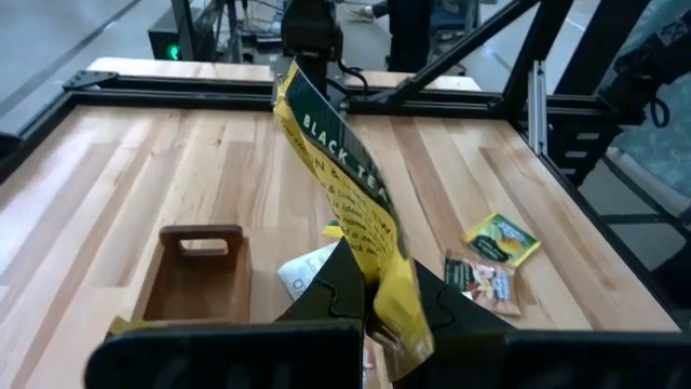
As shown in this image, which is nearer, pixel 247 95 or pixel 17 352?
pixel 17 352

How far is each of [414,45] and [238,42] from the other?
1131 mm

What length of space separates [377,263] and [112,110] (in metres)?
0.609

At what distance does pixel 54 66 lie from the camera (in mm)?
2353

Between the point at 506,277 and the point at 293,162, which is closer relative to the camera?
the point at 506,277

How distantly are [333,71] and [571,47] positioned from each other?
7.020 feet

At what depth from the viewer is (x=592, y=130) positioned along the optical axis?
26.23 inches

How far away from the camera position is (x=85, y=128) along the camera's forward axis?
499 mm

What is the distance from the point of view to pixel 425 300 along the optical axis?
0.223ft

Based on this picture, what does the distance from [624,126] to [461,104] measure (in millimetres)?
337

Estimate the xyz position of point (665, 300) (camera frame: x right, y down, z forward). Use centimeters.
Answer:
(33.8, 11.0, 36.8)

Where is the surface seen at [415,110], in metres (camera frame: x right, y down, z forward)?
(0.118, -0.151, 0.611)

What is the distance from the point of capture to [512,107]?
0.620m

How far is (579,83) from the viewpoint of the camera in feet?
6.967

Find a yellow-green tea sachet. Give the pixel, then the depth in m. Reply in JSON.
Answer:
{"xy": [340, 172], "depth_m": 0.079}

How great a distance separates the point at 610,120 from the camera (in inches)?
25.97

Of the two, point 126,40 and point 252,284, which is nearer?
point 252,284

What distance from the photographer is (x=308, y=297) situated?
2.66 inches
